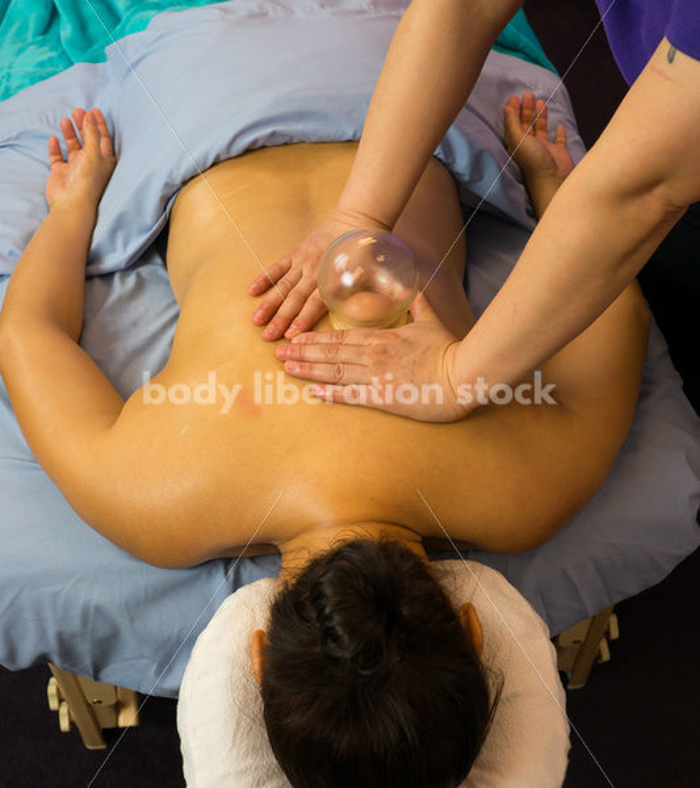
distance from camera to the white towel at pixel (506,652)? 1063 mm.
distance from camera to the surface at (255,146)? 1287 mm.
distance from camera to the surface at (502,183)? 1332 mm.
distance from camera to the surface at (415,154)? 1175 mm.
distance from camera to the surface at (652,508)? 1189 mm.
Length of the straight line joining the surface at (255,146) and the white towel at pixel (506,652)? 567 mm.
